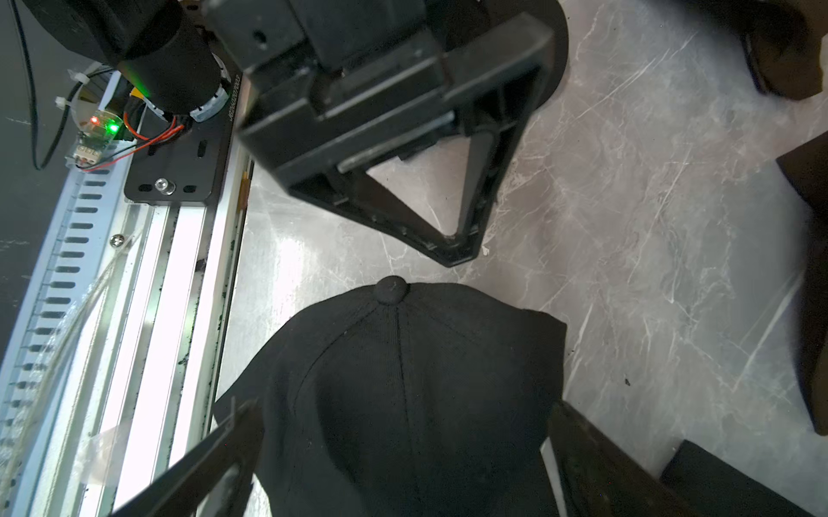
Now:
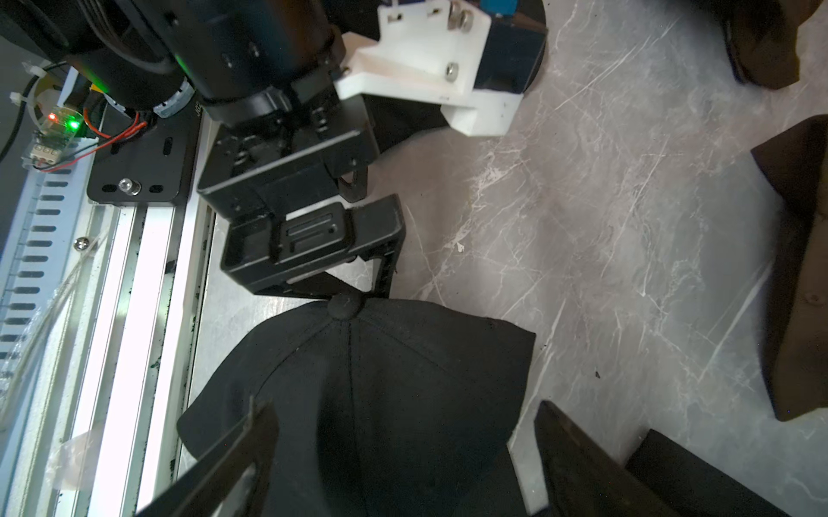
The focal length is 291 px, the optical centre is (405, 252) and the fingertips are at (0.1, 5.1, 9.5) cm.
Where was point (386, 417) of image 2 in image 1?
[438, 405]
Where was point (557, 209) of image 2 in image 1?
[581, 214]
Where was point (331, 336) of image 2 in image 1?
[379, 320]
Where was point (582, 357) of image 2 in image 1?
[611, 364]
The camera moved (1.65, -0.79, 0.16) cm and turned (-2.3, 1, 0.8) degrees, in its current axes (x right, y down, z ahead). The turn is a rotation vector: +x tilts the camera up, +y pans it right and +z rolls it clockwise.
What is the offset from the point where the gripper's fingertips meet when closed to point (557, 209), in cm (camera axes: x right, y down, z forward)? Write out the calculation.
Same point in image 1: (581, 214)
Lens distortion: small
With the camera's turn undone = (581, 214) rotated by (2.3, -1, -0.8) degrees = (575, 200)
Parallax in x = 575 - 557 = 18 px
Pixels from centre = 575 - 405 = 170 px
Depth = (focal length × move right - pixels from centre × move ahead) / parallax = (291 × 1.65 - 170 × 0.16) / 18 = (480.15 - 27.2) / 18 = 452.95 / 18 = 25.2 cm
Right of the camera ≈ 13.2 cm
Down from the camera ≈ -3.5 cm
From the fingertips = (right, down, depth) - fingertips = (13.2, -3.5, 25.2) - (0.1, 5.1, 9.5) = (13.1, -8.6, 15.7) cm
Between the fingers? no
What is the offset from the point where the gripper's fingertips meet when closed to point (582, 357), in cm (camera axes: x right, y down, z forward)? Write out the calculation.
Same point in image 1: (611, 364)
Lens distortion: small
With the camera's turn undone = (611, 364) rotated by (2.3, -1, -0.8) degrees = (602, 347)
Parallax in x = 602 - 582 = 20 px
Pixels from centre = 602 - 405 = 197 px
Depth = (focal length × move right - pixels from centre × move ahead) / parallax = (291 × 1.65 - 197 × 0.16) / 20 = (480.15 - 31.52) / 20 = 448.63 / 20 = 22.4 cm
Right of the camera ≈ 13.7 cm
Down from the camera ≈ 7.6 cm
From the fingertips = (right, down, depth) - fingertips = (13.7, 7.6, 22.4) - (0.1, 5.1, 9.5) = (13.6, 2.5, 12.9) cm
Between the fingers? no
